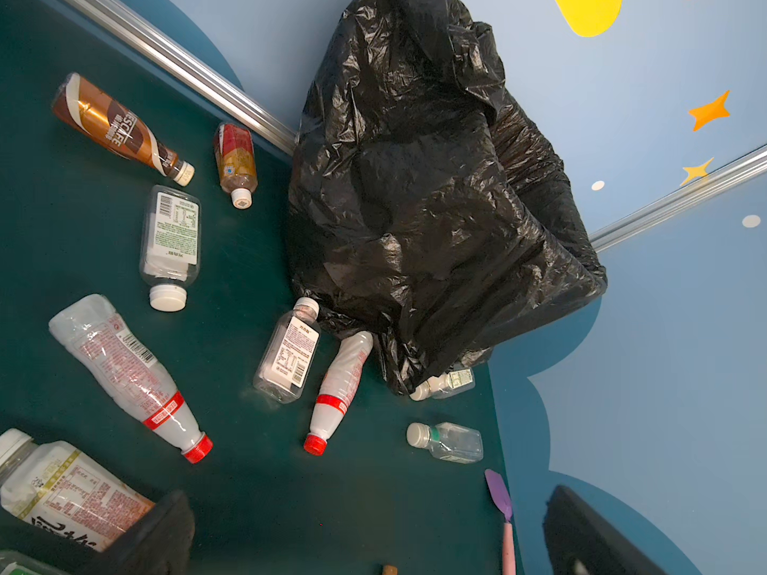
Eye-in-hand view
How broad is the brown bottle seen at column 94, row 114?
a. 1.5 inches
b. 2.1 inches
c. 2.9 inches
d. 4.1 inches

b. 2.1 inches

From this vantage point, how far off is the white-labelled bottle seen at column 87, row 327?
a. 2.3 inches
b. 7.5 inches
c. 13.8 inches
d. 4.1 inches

c. 13.8 inches

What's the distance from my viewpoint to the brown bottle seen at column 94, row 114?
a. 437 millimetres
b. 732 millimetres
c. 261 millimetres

a. 437 millimetres

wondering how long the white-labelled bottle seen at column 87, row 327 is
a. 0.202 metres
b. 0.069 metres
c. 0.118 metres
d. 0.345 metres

a. 0.202 metres

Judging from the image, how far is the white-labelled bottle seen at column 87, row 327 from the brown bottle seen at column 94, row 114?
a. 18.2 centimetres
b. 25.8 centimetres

b. 25.8 centimetres

